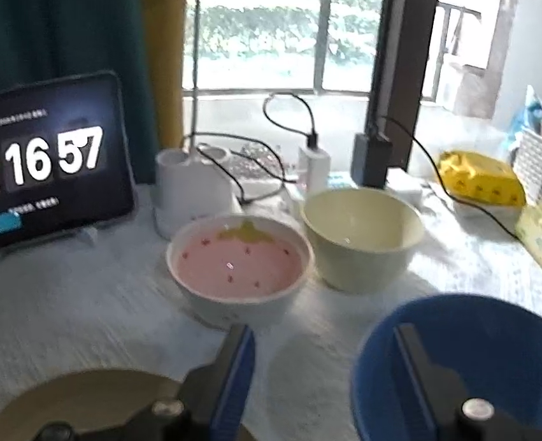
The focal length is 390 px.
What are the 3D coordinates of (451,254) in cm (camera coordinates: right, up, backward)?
(20.9, -3.9, -41.8)

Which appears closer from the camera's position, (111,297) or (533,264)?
(111,297)

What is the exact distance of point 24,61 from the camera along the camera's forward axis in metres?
0.38

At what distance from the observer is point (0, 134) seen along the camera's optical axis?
359mm

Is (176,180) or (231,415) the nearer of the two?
(231,415)

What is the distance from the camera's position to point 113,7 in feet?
1.19

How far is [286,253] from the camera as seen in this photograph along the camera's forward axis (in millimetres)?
353

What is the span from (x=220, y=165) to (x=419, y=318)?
0.29 m

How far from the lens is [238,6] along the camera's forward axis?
0.62 metres

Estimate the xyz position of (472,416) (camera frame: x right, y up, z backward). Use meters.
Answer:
(0.042, -0.042, -0.068)

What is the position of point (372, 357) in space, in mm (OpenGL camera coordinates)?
(56, -77, -204)

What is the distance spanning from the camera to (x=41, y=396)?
0.20 meters

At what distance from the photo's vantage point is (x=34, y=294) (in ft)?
1.08

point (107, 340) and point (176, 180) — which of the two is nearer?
point (107, 340)

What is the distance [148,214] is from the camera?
1.517 ft

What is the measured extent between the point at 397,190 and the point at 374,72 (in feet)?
0.81

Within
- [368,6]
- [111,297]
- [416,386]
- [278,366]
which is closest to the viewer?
[416,386]

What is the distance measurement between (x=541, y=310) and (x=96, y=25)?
22.96 inches

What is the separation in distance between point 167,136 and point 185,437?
0.45 meters

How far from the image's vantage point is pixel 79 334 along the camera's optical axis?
0.30 meters

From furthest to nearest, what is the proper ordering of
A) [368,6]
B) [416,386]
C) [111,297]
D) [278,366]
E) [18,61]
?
1. [368,6]
2. [18,61]
3. [111,297]
4. [278,366]
5. [416,386]

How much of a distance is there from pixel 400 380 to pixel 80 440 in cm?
8.6

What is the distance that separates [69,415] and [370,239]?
33.1 cm
